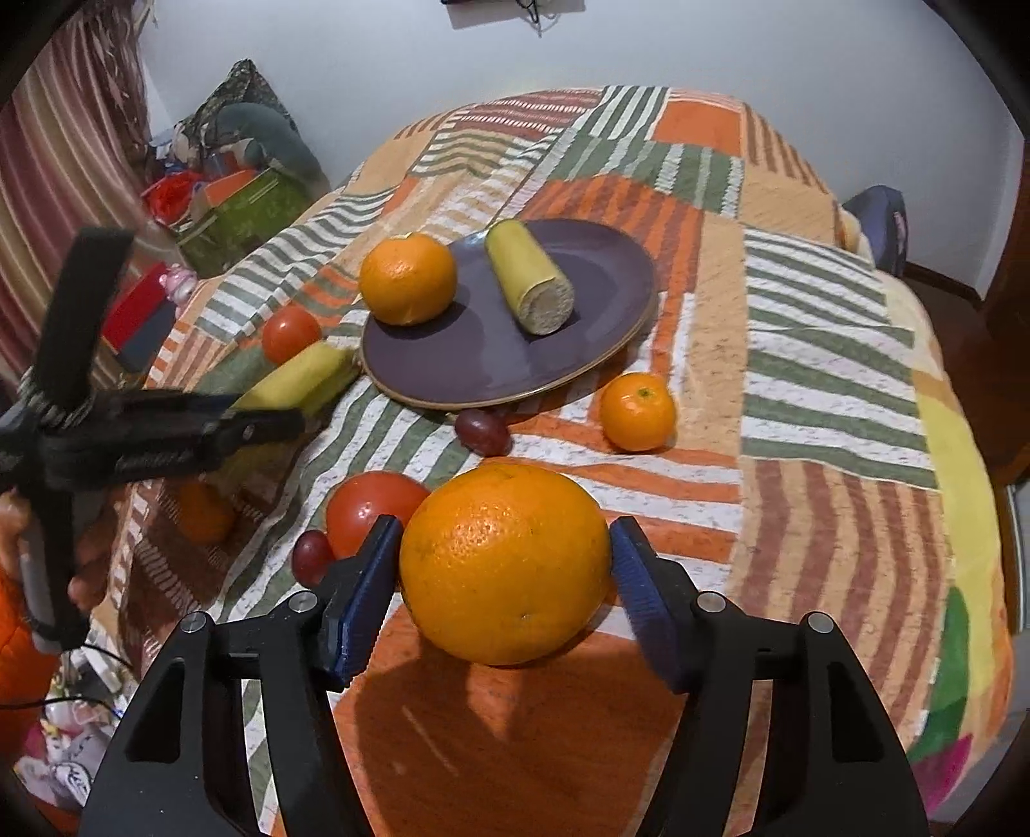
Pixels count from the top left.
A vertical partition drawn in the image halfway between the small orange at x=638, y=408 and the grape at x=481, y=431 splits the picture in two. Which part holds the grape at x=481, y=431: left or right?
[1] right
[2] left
[2] left
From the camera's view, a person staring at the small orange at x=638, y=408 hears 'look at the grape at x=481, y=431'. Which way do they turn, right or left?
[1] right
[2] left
[2] left
